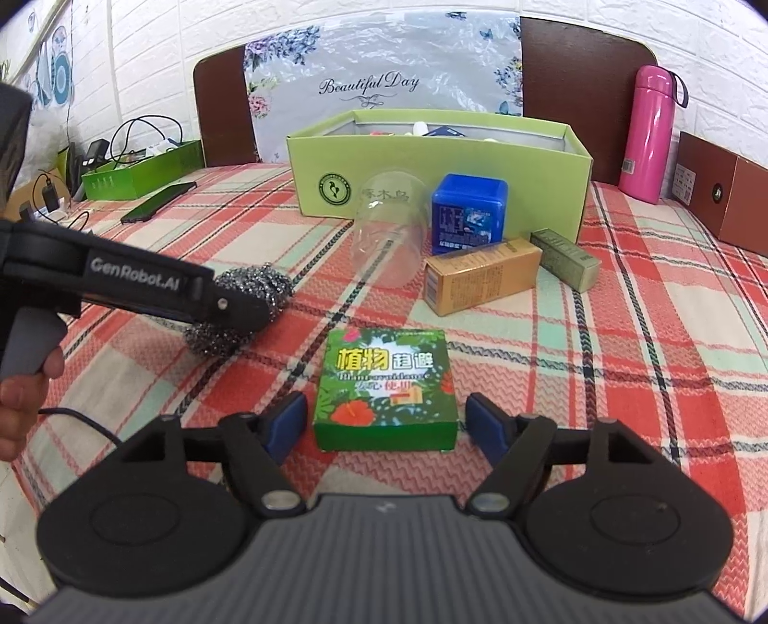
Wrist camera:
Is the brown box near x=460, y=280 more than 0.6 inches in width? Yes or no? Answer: Yes.
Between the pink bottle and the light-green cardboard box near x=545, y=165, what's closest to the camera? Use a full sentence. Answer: From the camera's viewpoint, the closer of the pink bottle and the light-green cardboard box near x=545, y=165 is the light-green cardboard box.
